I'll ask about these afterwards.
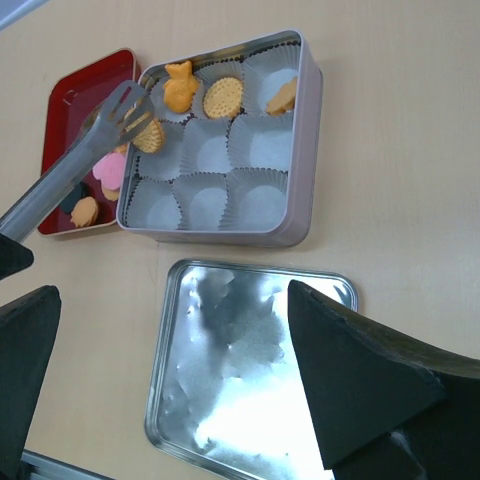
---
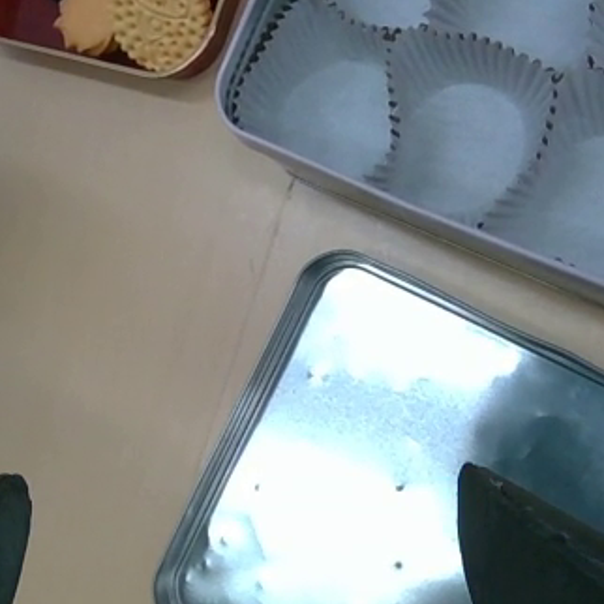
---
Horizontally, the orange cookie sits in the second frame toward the left.
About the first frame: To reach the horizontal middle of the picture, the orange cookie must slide right.
